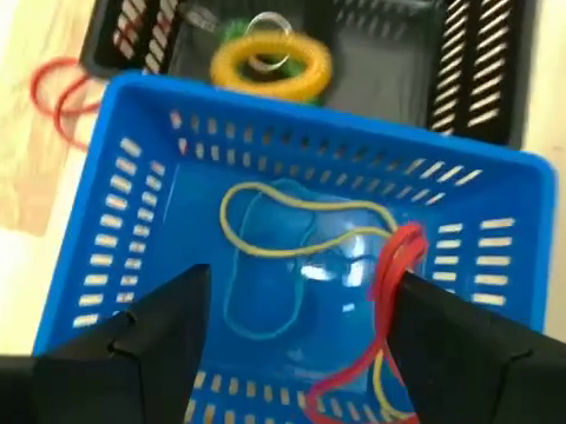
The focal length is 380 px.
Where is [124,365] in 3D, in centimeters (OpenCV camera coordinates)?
(-2.3, 2.3, 5.5)

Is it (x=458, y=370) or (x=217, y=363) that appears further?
(x=217, y=363)

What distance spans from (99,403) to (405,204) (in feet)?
0.51

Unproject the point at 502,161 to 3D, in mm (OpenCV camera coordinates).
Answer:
(73, -17, 131)

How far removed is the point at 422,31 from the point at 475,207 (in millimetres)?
100

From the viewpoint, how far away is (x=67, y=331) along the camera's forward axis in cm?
11.7

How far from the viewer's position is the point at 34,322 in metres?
0.16

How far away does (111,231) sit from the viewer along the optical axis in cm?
13.1

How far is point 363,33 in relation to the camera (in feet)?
0.64

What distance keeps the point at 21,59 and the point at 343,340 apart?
204 mm

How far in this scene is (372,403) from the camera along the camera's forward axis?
164 mm

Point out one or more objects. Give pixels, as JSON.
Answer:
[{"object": "yellow band", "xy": [291, 224]}, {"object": "blue band", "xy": [269, 283]}, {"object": "red rubber band", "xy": [387, 299]}]

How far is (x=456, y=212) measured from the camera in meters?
0.17

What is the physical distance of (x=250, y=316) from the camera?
0.17 m

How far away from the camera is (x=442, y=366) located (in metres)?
0.07

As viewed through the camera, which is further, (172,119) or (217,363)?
(217,363)

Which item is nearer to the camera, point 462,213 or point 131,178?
point 131,178
